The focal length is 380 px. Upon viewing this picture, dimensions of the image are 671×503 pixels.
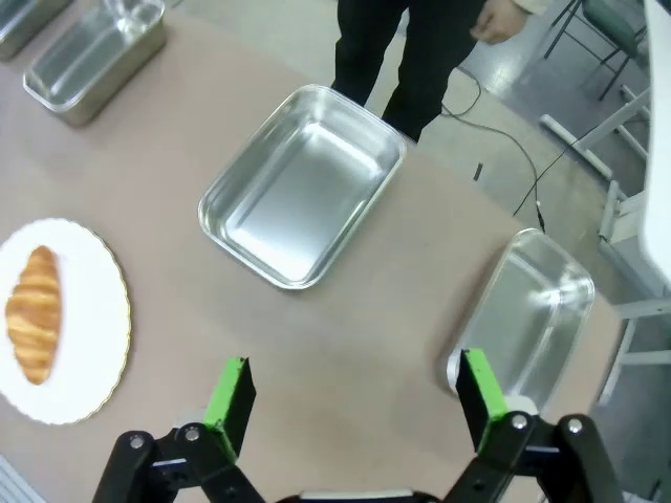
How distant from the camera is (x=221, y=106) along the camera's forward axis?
0.40 m

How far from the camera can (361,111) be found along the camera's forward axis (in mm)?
354

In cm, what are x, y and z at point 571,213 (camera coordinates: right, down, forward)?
(106.7, -21.0, 147.5)

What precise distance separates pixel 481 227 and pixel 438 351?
0.481 feet

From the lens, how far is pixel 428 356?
0.37 metres

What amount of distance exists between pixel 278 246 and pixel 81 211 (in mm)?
232

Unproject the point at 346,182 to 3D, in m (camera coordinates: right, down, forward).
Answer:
(0.011, -0.081, 0.393)

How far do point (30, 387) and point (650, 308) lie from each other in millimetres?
1099

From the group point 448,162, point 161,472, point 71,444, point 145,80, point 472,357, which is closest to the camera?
point 161,472

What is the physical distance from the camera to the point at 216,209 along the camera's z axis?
0.34 m

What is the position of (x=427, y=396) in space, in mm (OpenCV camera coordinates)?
(93, 140, 361)

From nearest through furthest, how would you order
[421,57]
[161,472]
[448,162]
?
1. [161,472]
2. [421,57]
3. [448,162]

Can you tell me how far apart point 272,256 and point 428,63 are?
708 mm

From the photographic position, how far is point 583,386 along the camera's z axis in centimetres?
38.3

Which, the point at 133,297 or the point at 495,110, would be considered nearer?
the point at 133,297

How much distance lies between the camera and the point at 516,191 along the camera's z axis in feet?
4.76

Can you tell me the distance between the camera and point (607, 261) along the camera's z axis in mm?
1456

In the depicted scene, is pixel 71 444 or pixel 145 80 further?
pixel 145 80

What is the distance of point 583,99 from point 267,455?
7.338ft

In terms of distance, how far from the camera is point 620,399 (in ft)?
4.38

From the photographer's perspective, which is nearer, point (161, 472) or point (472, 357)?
point (161, 472)

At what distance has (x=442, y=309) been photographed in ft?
1.25

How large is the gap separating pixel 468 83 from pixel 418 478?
1.67m
